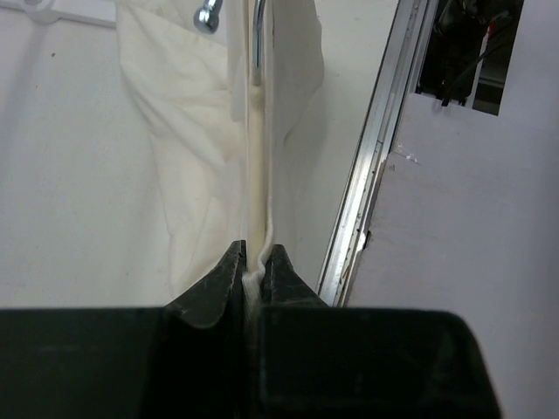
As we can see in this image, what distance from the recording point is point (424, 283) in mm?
430

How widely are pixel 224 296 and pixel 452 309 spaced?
42.2 cm

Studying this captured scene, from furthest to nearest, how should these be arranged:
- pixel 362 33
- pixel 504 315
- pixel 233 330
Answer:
1. pixel 362 33
2. pixel 504 315
3. pixel 233 330

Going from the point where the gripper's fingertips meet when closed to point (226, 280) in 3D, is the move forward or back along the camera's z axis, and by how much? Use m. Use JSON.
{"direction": "back", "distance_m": 0.050}

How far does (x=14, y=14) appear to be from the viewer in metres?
0.540

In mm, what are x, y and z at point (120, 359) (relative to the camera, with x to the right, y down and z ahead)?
(-14, 14, 32)

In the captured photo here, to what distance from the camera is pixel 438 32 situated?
47.2 cm

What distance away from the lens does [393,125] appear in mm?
471

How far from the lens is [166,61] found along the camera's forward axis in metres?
0.471

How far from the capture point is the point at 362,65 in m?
0.486

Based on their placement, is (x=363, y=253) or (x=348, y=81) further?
(x=348, y=81)

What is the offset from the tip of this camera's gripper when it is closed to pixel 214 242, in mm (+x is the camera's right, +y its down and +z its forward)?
(-68, 20, 283)

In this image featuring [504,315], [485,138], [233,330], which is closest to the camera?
[233,330]

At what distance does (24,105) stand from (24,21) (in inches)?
5.63

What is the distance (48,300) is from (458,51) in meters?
0.657

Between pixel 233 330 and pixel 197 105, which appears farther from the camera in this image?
pixel 197 105

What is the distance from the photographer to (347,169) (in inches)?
18.21

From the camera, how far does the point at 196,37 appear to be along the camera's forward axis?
1.630ft

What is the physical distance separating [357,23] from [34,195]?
0.530 m

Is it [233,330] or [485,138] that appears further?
[485,138]

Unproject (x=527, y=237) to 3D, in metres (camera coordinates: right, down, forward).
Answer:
(0.324, 0.032, 0.432)

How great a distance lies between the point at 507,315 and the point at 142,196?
49.7 centimetres

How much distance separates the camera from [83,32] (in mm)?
526

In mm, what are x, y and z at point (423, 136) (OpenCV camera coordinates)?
(203, -103, 461)

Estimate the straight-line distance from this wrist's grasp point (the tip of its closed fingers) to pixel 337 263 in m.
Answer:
0.312

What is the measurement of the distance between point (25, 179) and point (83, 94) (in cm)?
15.0

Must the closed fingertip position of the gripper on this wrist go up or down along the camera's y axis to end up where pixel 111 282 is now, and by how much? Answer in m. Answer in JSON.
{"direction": "down", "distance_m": 0.077}
